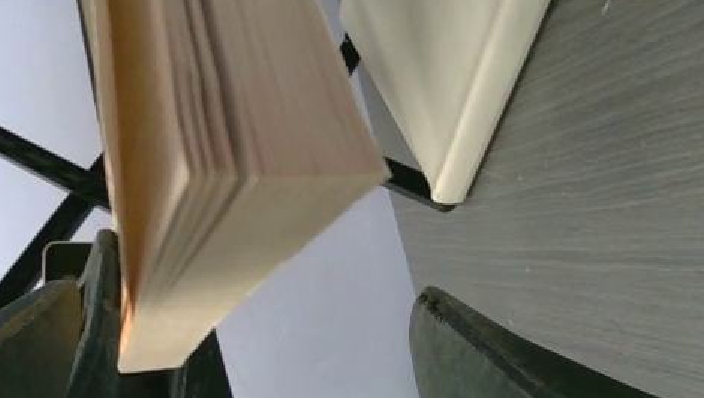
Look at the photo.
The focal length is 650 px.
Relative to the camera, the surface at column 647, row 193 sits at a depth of 37 centimeters.
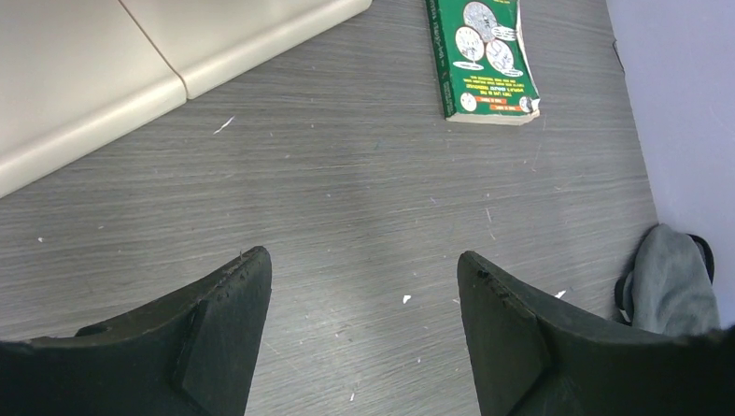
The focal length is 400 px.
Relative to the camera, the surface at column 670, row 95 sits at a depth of 65 centimeters.
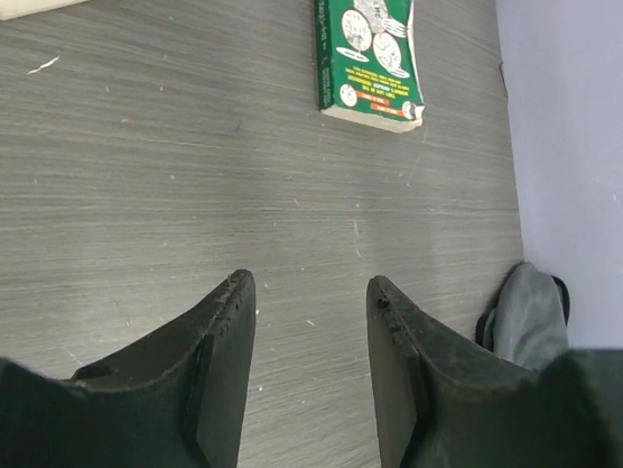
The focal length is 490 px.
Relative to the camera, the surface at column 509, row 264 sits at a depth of 72 centimeters.
